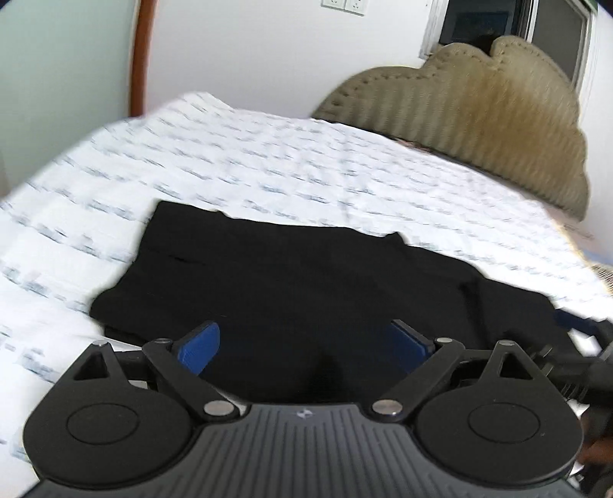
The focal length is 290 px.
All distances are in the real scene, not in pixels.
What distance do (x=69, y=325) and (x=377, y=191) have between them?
1.582ft

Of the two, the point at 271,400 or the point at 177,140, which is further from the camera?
the point at 177,140

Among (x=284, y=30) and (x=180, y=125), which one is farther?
(x=284, y=30)

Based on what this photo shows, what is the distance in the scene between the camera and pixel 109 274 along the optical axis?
22.3cm

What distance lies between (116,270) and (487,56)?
1493 mm

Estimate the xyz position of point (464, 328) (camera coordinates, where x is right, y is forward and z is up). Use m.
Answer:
(0.171, 0.265, -0.073)

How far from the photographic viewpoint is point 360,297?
26.9 centimetres

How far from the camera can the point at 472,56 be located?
2.753 ft

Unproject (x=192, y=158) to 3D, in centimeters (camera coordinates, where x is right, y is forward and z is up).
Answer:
(-18.4, 43.2, 16.7)

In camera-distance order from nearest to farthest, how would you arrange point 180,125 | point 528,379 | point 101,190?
point 528,379, point 101,190, point 180,125

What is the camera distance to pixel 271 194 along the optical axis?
396 millimetres

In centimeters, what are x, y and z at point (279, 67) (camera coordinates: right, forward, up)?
(-9.1, 93.7, 74.4)

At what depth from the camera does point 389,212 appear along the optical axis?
436 millimetres

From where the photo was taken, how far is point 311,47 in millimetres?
887

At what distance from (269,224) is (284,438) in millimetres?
284

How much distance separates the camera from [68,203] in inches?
10.40

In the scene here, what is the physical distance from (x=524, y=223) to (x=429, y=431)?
0.819m

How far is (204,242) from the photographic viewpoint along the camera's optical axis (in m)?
0.281

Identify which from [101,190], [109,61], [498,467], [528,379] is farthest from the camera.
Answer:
[109,61]

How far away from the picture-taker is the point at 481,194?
66.4 cm

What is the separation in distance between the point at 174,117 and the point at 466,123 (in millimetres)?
1167

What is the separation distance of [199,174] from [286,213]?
5.96 inches

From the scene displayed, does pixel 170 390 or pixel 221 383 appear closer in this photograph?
pixel 170 390
